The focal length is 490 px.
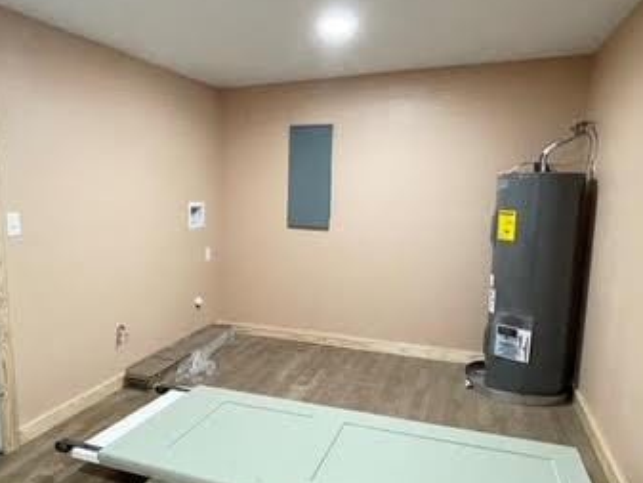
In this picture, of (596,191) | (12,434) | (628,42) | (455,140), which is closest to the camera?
(12,434)

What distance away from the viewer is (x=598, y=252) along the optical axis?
125 inches

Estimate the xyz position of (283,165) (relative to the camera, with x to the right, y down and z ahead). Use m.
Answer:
(-0.39, -0.69, 4.52)

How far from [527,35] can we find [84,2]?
2.56m

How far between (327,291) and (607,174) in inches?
90.0

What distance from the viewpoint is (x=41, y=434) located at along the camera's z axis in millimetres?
2596

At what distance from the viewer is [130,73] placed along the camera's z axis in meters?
3.34

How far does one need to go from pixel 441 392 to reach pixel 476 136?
195cm

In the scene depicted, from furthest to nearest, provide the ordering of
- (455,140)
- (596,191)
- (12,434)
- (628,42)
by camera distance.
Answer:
(455,140) → (596,191) → (628,42) → (12,434)

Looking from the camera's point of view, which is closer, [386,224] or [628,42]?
[628,42]

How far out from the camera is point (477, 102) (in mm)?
3965

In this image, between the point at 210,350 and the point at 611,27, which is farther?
the point at 210,350

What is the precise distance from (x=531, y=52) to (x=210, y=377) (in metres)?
3.25

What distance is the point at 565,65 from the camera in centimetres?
379

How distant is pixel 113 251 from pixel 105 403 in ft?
3.34

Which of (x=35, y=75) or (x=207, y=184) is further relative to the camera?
(x=207, y=184)

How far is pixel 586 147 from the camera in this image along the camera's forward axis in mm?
3717

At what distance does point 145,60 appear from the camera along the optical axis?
11.4ft

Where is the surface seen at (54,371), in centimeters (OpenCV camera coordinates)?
(-161, 78, 272)

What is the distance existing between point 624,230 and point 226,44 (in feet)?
8.34

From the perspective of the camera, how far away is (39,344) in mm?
2607

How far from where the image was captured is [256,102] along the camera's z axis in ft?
14.9

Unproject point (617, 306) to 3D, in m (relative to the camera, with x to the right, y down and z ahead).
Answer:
(1.49, 0.34, 2.71)
